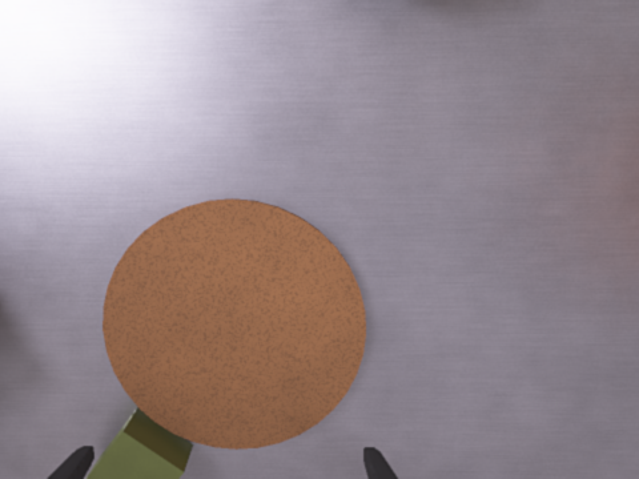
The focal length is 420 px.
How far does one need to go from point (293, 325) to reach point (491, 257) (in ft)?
0.255

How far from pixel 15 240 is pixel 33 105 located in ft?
0.165

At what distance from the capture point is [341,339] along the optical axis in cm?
16.1

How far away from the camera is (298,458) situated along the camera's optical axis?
174mm

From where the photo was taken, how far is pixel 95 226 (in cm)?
15.1

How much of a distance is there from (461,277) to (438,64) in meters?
0.076

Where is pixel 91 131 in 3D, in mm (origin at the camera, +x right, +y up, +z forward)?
(-82, 39, 145)

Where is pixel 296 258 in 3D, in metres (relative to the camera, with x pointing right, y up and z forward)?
(-0.009, -0.007, 0.154)

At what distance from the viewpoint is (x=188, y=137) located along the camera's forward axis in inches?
5.81

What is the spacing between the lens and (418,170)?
15.5 cm

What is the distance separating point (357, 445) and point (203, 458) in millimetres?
64

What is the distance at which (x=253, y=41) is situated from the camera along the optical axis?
0.143 metres

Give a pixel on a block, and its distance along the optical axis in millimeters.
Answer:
(143, 453), 152 millimeters

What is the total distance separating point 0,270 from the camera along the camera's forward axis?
15.1 centimetres

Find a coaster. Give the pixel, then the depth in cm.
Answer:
(234, 323), 15.7 cm

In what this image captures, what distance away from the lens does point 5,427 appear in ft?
0.535

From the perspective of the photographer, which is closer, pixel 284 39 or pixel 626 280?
pixel 284 39

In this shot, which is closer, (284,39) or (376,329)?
(284,39)
